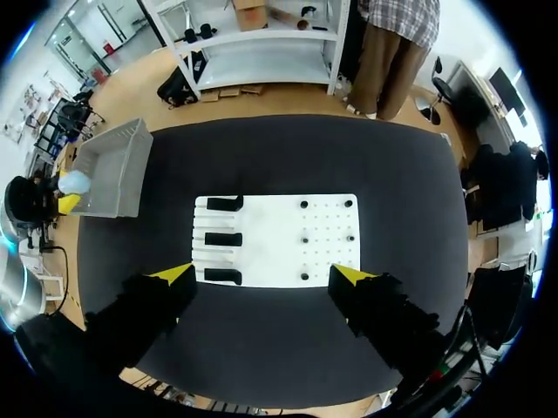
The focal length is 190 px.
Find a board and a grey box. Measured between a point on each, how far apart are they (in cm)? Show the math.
Board: pixel (279, 219), depth ≈ 30.9 cm
Grey box: pixel (114, 170), depth ≈ 39.0 cm
Difference in the image plane ≈ 47.9 cm
Depth difference = 39.0 - 30.9 = 8.1 cm
Distance = √(difference in the image plane² + depth difference²) = √(47.9² + 8.1²) = 48.6 cm
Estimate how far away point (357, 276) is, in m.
0.083
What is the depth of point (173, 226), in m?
0.326
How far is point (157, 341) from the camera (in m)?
0.265
